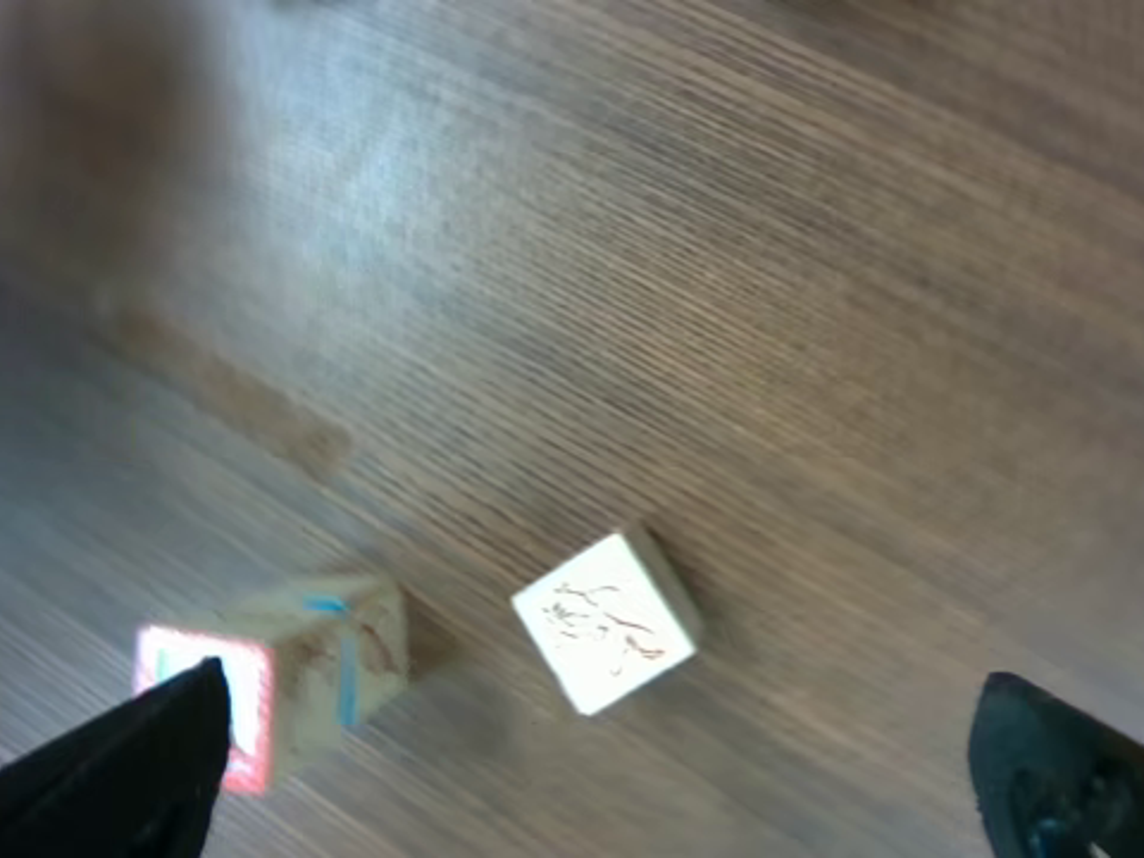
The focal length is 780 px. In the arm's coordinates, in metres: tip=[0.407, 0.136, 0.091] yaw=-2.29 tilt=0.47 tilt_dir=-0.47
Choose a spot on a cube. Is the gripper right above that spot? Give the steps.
Cube: pixel (611, 618)
Where the gripper would land: (643, 599)
Offset right in the picture: about -0.007 m
Offset up in the picture: about -0.005 m
Picture right, in the arm's axes = (cos(yaw), sin(yaw)) = (cos(-2.29), sin(-2.29)) = (-0.659, -0.752)
Picture up, in the arm's axes = (-sin(yaw), cos(yaw)) = (0.752, -0.659)
Move = offset right * picture right + offset up * picture up = -0.007 * (-0.659, -0.752) + (-0.005) * (0.752, -0.659) = (0.001, 0.009) m
Target = tip + move = (0.407, 0.136) + (0.001, 0.009) = (0.408, 0.145) m
Length of the move = sqrt(0.001^2 + 0.009^2) = 0.009 m
Lined up (within 0.02 m)? 0.009 < 0.02, so yes
